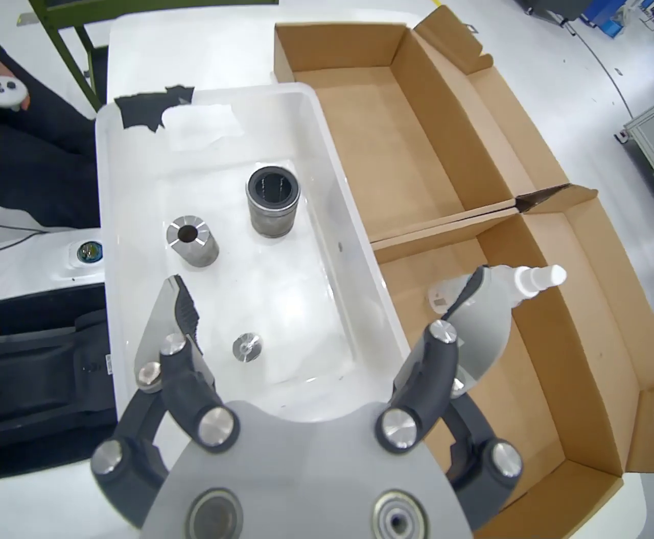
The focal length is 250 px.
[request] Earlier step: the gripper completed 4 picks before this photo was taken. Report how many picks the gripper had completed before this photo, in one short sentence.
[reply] The gripper had completed 4 picks.
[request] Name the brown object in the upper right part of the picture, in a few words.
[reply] An open cardboard box
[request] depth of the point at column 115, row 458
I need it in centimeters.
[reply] Roughly 6.1 centimeters.
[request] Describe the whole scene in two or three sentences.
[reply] A two-fingered gripper reaches over a white plastic bin holding a few metal parts. Beside the bin are open cardboard boxes, one with a white bottle in it. A person dressed in dark clothing is partly visible at the left edge.
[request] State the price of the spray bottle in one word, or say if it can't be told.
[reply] Unknown
